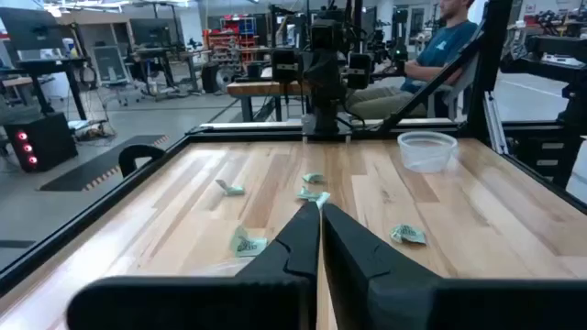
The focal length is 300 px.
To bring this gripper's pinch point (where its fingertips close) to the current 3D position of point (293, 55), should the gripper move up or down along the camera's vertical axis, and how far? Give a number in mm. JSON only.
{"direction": "up", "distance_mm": 244}

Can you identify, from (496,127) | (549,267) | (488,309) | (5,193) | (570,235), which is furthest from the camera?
(5,193)

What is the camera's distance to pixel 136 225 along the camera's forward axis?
1.499ft

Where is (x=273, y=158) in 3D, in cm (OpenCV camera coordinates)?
(-5.0, -2.2, 67.2)

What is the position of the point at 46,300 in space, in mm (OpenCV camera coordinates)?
(-282, 150, 332)

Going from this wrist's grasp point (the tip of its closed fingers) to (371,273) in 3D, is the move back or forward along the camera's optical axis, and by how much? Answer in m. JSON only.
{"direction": "back", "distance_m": 0.050}

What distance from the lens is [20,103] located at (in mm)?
3131

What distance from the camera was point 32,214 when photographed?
1.938m

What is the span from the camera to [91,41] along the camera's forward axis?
3723 millimetres

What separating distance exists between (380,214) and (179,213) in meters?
0.320

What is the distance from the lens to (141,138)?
2.991m

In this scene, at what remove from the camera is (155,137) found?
2994 millimetres

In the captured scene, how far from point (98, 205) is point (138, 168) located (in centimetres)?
14.5

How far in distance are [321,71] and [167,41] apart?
460.4 centimetres

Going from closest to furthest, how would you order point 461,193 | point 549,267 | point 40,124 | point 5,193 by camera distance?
point 549,267 < point 461,193 < point 5,193 < point 40,124

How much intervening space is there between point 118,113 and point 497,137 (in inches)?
178.62

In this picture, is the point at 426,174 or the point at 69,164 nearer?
the point at 426,174

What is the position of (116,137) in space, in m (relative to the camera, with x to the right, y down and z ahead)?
(-1.881, -0.313, 3.101)

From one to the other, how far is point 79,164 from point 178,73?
2.406 metres

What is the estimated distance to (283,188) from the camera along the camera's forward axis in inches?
21.36

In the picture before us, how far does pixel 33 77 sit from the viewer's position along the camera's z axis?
278.2 centimetres

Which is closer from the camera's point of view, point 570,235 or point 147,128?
point 570,235

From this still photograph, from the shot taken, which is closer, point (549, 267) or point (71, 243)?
point (549, 267)

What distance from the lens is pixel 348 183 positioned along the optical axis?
54.3 centimetres

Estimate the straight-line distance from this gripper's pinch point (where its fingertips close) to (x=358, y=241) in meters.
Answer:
0.035

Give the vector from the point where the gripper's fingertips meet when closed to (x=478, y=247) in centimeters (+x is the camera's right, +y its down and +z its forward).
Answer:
(22.0, 8.1, 26.1)

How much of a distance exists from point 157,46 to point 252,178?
15.009 ft
